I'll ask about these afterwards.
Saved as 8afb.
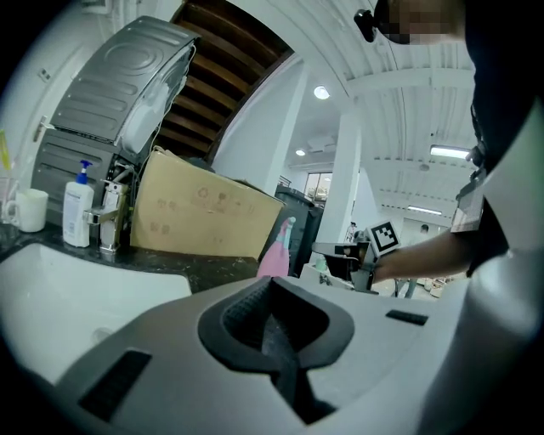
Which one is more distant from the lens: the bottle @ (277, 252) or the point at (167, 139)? The point at (167, 139) is deeper.
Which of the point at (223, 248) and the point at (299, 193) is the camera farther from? The point at (299, 193), I'd say.
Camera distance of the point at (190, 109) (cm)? Depth: 116.7 cm.
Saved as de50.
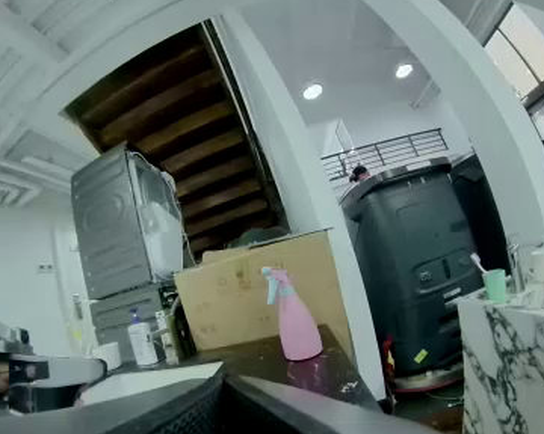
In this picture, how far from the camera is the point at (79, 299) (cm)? 191.3 cm or so.
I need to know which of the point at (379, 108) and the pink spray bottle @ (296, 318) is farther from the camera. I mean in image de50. The point at (379, 108) is farther.
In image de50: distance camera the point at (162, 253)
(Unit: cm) It's about 104.9 cm away.
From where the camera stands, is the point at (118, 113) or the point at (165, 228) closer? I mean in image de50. Closer: the point at (165, 228)
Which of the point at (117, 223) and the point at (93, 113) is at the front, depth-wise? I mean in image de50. The point at (117, 223) is closer.
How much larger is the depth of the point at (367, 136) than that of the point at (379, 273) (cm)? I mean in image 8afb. The point at (367, 136) is farther by 162.4 cm.
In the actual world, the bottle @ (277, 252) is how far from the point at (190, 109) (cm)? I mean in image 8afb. Around 195.3 cm.
